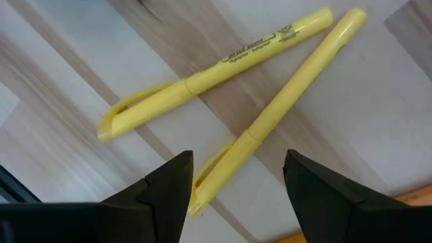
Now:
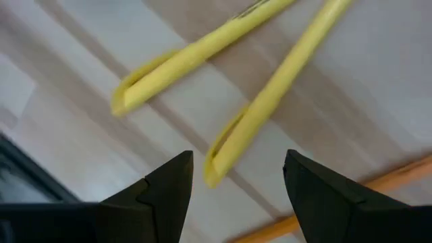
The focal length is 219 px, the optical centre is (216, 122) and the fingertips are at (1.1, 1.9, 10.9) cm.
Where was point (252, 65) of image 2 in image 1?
[239, 103]
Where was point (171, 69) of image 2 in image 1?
[162, 100]
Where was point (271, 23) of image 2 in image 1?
[259, 67]
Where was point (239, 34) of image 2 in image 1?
[228, 75]
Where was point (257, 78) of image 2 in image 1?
[243, 115]
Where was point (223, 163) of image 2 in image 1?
[206, 192]
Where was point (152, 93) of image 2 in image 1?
[141, 121]
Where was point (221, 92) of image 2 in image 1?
[208, 126]
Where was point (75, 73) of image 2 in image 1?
[63, 94]
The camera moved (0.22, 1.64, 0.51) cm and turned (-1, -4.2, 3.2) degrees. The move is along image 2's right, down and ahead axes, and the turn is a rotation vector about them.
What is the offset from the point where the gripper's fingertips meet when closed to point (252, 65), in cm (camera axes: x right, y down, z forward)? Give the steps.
In image 1: (239, 103)
Lens distortion: small
Without the rotation = (239, 103) rotated by (1, 4.2, -3.2) degrees = (254, 97)
Disparity in y = 97 − 65 = 32 px
Pixels from centre = 97 − 122 = -25 px
Depth = (focal length × move down − pixels from centre × move ahead) ÷ disparity = (219 × 1.64 − (-25) × 0.51) ÷ 32 = (359.16 − (-12.75)) ÷ 32 = 371.91 ÷ 32 = 11.6 cm
Right of the camera = (x − centre x) × depth ÷ focal length = (252 − 216) × 11.6 ÷ 219 = 1.9 cm
Down from the camera = (y − centre y) × depth ÷ focal length = (65 − 122) × 11.6 ÷ 219 = -3.0 cm
From the fingertips = (right, down, depth) − fingertips = (1.9, -3.0, 11.6) − (1.1, 1.9, 10.9) = (0.8, -4.9, 0.7) cm
Would the fingertips close on that exact spot? no
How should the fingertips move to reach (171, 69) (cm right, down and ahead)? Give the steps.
In image 1: (162, 100)
Lens distortion: small
Without the rotation = (162, 100) rotated by (1, 4.2, -3.2) degrees = (177, 99)
Disparity in y = 99 − 69 = 30 px
Pixels from centre = 99 − 122 = -23 px
Depth = (focal length × move down − pixels from centre × move ahead) ÷ disparity = (219 × 1.64 − (-23) × 0.51) ÷ 30 = (359.16 − (-11.73)) ÷ 30 = 370.89 ÷ 30 = 12.4 cm
Right of the camera = (x − centre x) × depth ÷ focal length = (171 − 216) × 12.4 ÷ 219 = -2.5 cm
Down from the camera = (y − centre y) × depth ÷ focal length = (69 − 122) × 12.4 ÷ 219 = -3.0 cm
From the fingertips = (right, down, depth) − fingertips = (-2.5, -3.0, 12.4) − (1.1, 1.9, 10.9) = (-3.6, -4.9, 1.5) cm
Would the fingertips close on that exact spot? no
